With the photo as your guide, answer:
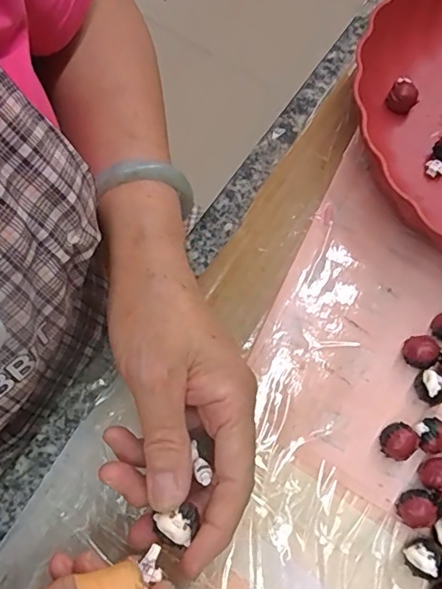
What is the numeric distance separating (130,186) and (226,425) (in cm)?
13.4

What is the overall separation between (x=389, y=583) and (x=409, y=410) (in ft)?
0.309

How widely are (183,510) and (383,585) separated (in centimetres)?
13.3

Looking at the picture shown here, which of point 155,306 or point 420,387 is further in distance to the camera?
point 420,387

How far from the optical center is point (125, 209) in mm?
262

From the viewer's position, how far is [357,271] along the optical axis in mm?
332

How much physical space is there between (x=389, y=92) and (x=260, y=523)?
29.4 cm

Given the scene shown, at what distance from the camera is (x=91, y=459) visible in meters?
0.290

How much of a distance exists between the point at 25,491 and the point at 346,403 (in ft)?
0.632

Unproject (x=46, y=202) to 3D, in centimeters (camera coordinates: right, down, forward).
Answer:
(-7.5, -3.9, 22.0)

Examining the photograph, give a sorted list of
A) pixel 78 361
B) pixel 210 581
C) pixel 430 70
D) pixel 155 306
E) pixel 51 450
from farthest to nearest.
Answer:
pixel 430 70 → pixel 78 361 → pixel 51 450 → pixel 210 581 → pixel 155 306

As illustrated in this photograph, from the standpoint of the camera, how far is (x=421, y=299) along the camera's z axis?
325 mm

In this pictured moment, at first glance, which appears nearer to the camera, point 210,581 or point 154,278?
point 154,278

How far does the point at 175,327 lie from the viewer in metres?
0.227

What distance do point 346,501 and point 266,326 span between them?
0.359ft

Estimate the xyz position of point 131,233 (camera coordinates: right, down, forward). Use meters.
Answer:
(-0.044, -0.030, 0.254)

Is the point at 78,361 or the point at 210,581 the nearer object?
the point at 210,581

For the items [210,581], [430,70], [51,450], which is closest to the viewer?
[210,581]

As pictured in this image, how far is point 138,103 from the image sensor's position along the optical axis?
299mm

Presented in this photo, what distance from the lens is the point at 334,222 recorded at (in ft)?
1.117

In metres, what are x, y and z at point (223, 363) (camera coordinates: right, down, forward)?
(0.001, 0.031, 0.227)

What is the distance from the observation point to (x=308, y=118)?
37.5 centimetres

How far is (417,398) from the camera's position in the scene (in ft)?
0.997
